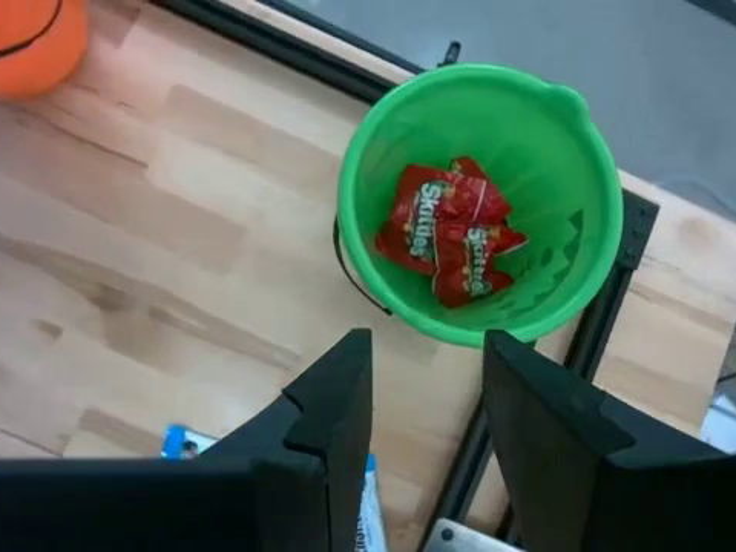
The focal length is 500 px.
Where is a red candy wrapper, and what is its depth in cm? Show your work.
Pixel: (466, 281)
Edge pixels: (476, 298), (481, 226)
Size in the image = √((481 - 476)² + (298 - 226)²) = 72 px
True size ≈ 5.4 cm
Distance from the camera = focal length · true size / size in the image = 500 · 5.4 / 72 = 37.5 cm
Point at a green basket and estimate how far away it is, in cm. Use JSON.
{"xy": [483, 112], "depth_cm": 33.0}
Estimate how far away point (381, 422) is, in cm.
39.7
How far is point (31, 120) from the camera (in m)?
0.401
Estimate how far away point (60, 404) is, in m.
0.379
